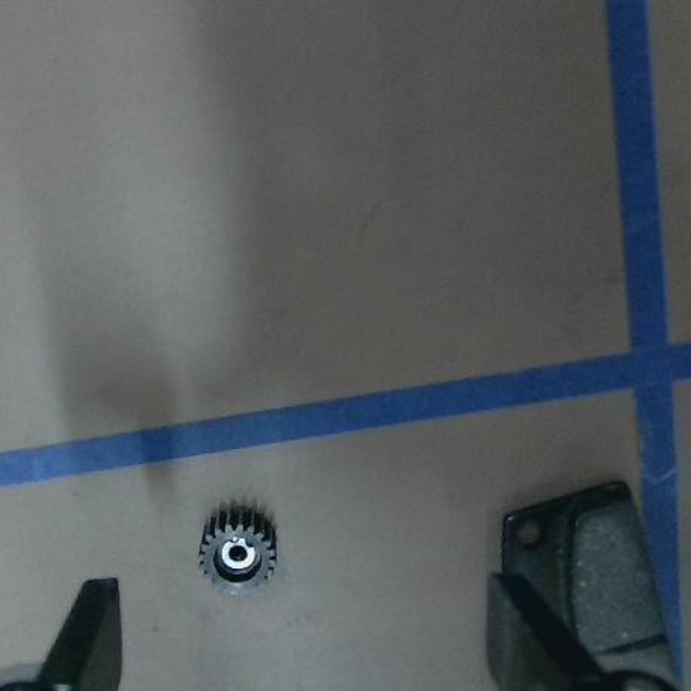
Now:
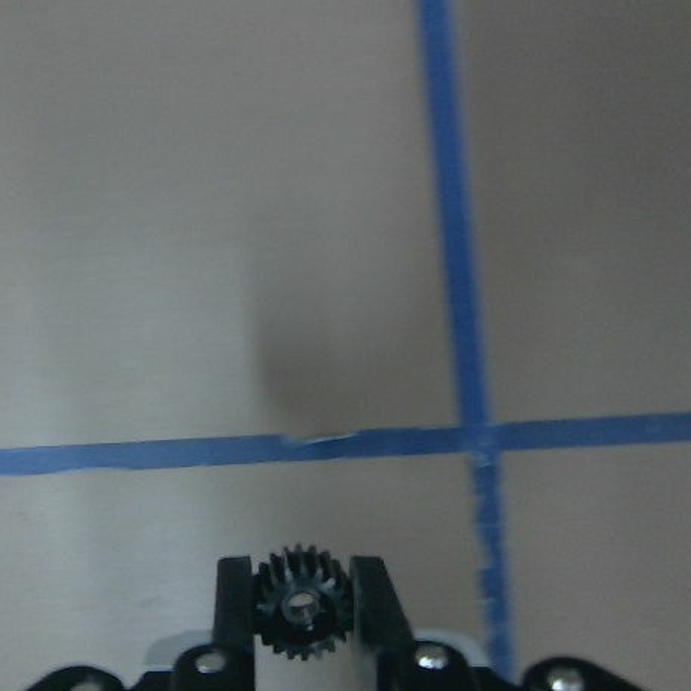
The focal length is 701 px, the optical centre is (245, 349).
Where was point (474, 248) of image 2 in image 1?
out of view
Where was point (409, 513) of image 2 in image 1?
out of view
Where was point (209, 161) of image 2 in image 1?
out of view
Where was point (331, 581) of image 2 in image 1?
moved
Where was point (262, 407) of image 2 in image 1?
out of view
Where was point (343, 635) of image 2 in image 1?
on the gripper
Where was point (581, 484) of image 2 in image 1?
out of view
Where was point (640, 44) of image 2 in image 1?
out of view
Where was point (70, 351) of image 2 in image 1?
out of view
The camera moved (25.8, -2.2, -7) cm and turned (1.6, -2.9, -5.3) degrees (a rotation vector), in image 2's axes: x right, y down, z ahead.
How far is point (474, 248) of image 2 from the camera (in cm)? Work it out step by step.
Match in image 1: out of view, so can't triangulate
Depth by eye ≈ 22.2 cm
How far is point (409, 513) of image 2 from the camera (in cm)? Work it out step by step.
Match in image 1: out of view, so can't triangulate
Depth by eye ≈ 23.8 cm
